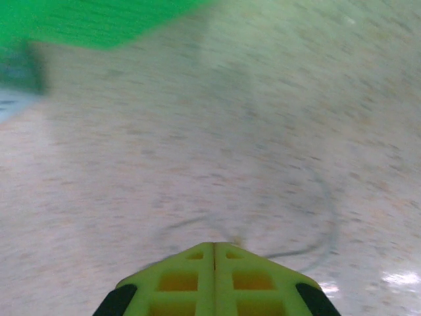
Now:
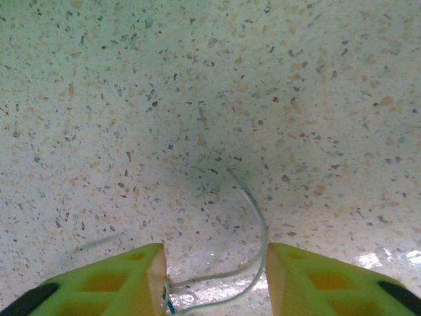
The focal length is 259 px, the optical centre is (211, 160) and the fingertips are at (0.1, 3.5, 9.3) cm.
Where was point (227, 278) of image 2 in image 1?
[297, 256]
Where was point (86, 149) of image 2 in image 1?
[191, 146]
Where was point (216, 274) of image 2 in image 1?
[288, 252]
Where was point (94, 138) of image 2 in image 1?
[198, 137]
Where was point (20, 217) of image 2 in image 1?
[127, 198]
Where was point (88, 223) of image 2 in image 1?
[184, 205]
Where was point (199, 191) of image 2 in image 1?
[282, 183]
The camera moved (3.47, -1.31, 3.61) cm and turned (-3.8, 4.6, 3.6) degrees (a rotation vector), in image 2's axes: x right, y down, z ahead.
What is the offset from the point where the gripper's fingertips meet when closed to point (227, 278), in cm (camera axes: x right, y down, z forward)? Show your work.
Same point in image 1: (297, 256)
Lens distortion: small
Corrected for the turn = (297, 256) rotated by (3.8, -4.6, -3.6) degrees = (278, 230)
Disparity in x = 278 - 227 = 51 px
Pixels from centre = 278 - 211 = 67 px
Depth = (focal length · move right - pixels from centre · move ahead) / disparity = (259 · 3.47 - 67 · 3.61) / 51 = (898.73 - 241.87) / 51 = 656.86 / 51 = 12.9 cm
Right of the camera = (x - centre x) · depth / focal length = (227 - 211) · 12.9 / 259 = 0.8 cm
Down from the camera = (y - centre y) · depth / focal length = (278 - 160) · 12.9 / 259 = 5.9 cm
Offset = (right, down, depth) - fingertips = (0.8, 5.9, 12.9) - (0.1, 3.5, 9.3) = (0.7, 2.4, 3.6) cm
Is that point where the fingertips would close? no
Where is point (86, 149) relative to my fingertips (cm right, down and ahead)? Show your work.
Same point in image 1: (191, 146)
Lens distortion: small
Corrected for the turn = (191, 146) rotated by (3.8, -4.6, -3.6) degrees = (168, 130)
Disparity in x = 168 - 86 = 82 px
Pixels from centre = 168 - 211 = -43 px
Depth = (focal length · move right - pixels from centre · move ahead) / disparity = (259 · 3.47 - (-43) · 3.61) / 82 = (898.73 - (-155.23)) / 82 = 1053.96 / 82 = 12.9 cm
Right of the camera = (x - centre x) · depth / focal length = (86 - 211) · 12.9 / 259 = -6.2 cm
Down from the camera = (y - centre y) · depth / focal length = (149 - 160) · 12.9 / 259 = -0.5 cm
Offset = (right, down, depth) - fingertips = (-6.2, -0.5, 12.9) - (0.1, 3.5, 9.3) = (-6.3, -4.0, 3.6) cm
Is that point where the fingertips would close? no
